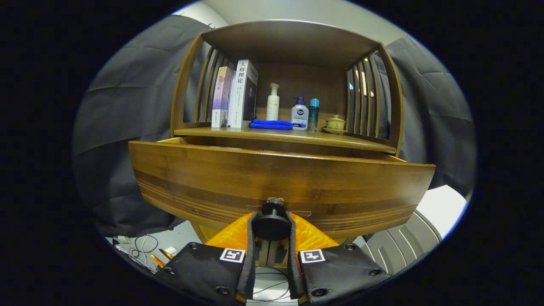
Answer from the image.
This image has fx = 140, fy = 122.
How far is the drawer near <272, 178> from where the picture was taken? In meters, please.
0.138 meters
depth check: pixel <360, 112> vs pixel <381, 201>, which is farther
pixel <360, 112>
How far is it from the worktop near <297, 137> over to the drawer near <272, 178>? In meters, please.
0.141 meters
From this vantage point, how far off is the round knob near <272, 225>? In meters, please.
0.105 meters
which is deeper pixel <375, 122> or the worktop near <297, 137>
pixel <375, 122>
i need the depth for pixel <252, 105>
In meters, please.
0.476 meters
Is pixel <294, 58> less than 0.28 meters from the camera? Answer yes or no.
no
